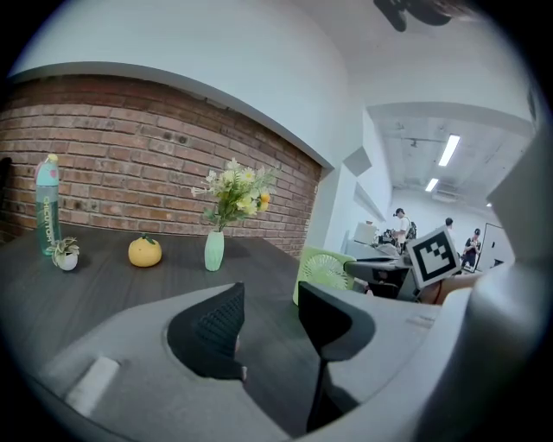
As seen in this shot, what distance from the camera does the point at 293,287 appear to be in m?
0.387

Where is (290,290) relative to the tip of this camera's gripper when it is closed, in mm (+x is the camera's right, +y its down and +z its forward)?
(43, 167, 260)

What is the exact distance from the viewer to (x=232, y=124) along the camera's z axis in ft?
1.931

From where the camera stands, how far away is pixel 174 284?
0.851 feet

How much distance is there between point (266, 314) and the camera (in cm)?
25.7

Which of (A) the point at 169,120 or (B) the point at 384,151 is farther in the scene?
(B) the point at 384,151

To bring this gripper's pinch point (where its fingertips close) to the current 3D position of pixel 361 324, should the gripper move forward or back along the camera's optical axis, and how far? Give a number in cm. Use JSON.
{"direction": "back", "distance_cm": 6.3}

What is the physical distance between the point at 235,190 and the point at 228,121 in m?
0.540

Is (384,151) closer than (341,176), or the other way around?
(341,176)

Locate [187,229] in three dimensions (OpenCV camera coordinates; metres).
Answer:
(-0.428, 0.052, 0.580)

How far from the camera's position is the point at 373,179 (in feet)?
6.186

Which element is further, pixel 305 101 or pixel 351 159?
pixel 351 159

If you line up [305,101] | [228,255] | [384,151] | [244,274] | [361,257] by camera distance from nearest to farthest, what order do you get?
[244,274], [228,255], [305,101], [361,257], [384,151]

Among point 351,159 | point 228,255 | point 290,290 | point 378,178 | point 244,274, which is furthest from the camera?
point 378,178

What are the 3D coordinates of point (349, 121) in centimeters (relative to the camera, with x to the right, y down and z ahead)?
(68.2, -88.4, 92.3)

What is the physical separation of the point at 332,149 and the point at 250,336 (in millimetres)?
1230

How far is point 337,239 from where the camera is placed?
1.216 metres

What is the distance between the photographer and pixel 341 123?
980 millimetres

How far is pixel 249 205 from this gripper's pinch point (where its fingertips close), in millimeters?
254

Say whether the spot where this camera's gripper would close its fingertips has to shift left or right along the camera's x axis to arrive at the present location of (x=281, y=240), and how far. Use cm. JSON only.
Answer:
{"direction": "right", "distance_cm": 4.8}

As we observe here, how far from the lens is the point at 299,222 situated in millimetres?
1102

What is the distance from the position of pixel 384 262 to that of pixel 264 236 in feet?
2.492

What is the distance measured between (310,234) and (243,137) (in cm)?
94.9

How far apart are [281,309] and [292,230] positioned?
0.809 meters

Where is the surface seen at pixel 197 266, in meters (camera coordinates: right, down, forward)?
(-0.245, 0.153, 0.369)

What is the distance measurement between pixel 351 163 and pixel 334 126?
1.183 feet

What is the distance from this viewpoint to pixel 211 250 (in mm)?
358
